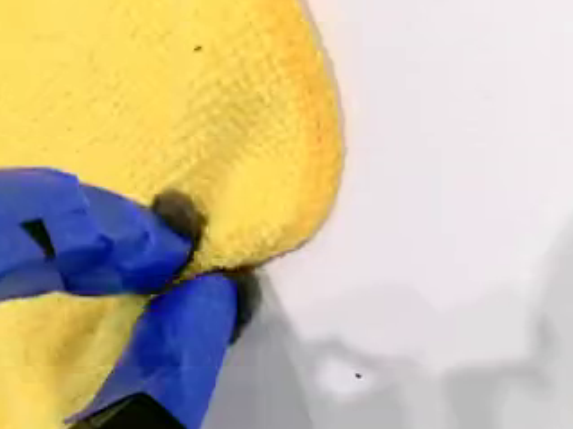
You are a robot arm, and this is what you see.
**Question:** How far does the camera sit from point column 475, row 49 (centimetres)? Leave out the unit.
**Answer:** 12.3

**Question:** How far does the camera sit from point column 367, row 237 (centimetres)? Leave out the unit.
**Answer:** 13.9

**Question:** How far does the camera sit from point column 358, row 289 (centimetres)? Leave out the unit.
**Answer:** 14.2

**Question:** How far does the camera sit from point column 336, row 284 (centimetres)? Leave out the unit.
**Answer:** 14.4

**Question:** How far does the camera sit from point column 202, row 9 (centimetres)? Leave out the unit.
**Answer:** 14.0

